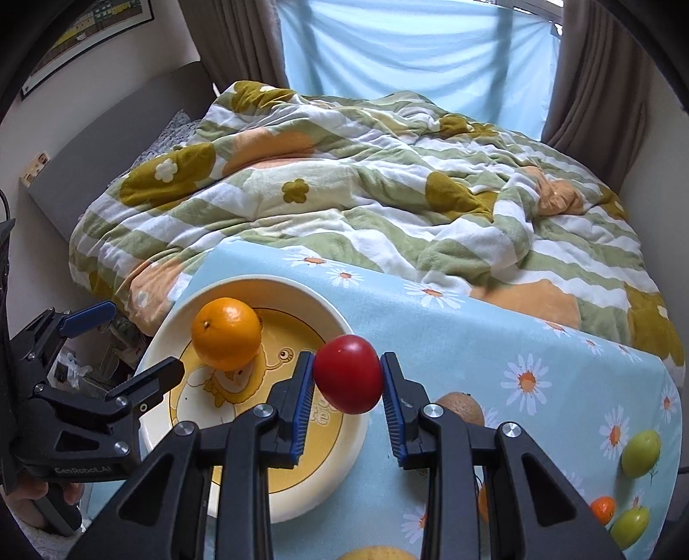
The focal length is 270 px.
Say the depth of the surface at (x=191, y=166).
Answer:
600 millimeters
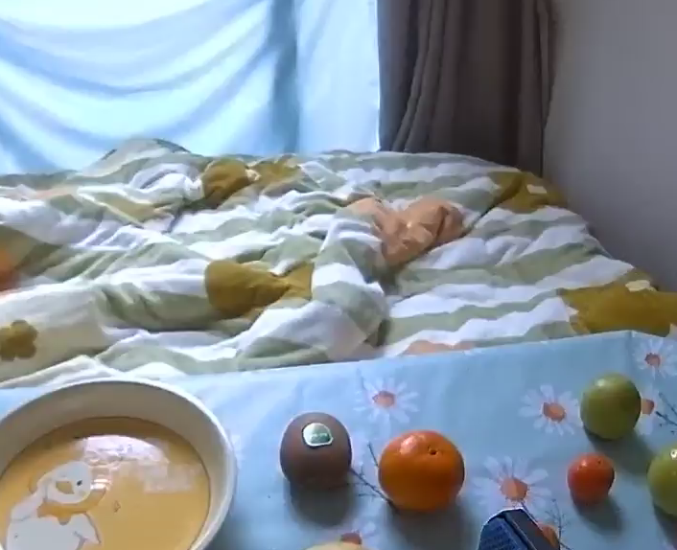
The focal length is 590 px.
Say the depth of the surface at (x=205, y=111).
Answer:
1583 millimeters
